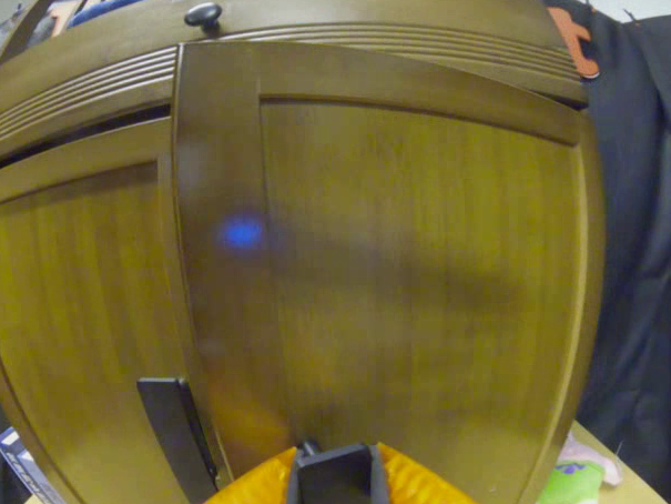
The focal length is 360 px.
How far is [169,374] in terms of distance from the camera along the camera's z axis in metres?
0.21

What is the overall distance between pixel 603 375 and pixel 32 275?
110.3cm

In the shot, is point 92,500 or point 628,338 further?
point 628,338

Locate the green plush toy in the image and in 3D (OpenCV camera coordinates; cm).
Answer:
(576, 477), at (36.6, 35.9, 33.3)

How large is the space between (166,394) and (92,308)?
0.09 meters

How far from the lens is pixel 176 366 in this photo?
0.21m

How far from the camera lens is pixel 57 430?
21.9cm

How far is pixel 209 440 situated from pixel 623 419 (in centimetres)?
117.3

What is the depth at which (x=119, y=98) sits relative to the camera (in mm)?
176

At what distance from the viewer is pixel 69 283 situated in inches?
7.86

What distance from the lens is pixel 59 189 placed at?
0.19 metres

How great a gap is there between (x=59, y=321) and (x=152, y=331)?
0.09 m

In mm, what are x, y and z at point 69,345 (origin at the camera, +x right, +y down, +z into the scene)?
(-204, 72, 207)

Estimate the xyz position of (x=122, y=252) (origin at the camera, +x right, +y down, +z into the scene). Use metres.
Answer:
(-0.136, -0.004, 0.199)

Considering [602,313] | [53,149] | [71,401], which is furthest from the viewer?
[602,313]

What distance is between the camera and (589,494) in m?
0.31

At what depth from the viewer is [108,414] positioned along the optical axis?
218 millimetres
